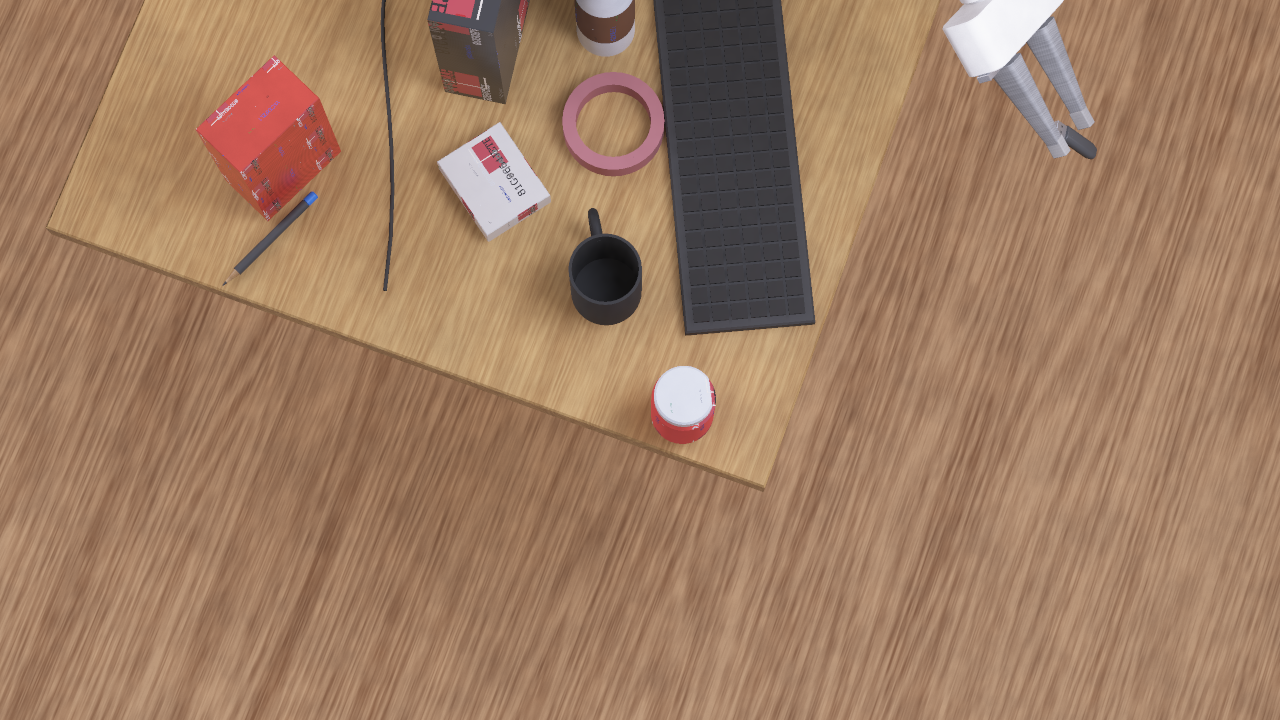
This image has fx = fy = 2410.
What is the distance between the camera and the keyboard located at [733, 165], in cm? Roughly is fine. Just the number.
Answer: 243
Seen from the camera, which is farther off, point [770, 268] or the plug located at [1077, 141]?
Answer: point [770, 268]
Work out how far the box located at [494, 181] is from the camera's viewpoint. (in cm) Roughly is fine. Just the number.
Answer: 241
